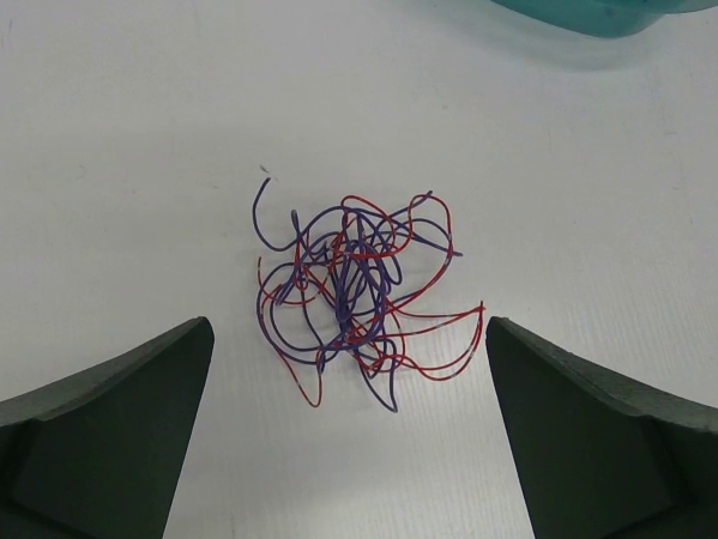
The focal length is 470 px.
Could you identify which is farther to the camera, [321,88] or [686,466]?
[321,88]

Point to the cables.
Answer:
[356, 294]

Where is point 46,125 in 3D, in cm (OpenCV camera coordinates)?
(-20.1, -9.3, 29.8)

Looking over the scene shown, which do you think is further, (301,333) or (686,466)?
(301,333)

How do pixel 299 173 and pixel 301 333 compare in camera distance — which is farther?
pixel 299 173

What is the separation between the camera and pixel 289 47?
12.95 inches

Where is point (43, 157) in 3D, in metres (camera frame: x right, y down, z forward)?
(-0.200, -0.071, 0.293)

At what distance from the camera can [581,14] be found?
1.094ft

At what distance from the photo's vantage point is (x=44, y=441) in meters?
0.069

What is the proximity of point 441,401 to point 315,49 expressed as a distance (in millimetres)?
254

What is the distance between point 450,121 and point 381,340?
6.33 inches

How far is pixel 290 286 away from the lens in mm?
292

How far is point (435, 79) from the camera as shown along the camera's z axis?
33.7 centimetres

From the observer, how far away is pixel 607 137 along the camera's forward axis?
343 mm

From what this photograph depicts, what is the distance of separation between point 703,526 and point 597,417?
23 mm

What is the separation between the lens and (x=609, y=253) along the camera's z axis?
0.324 metres

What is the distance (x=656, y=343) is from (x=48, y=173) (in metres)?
0.410

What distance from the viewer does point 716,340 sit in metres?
0.319
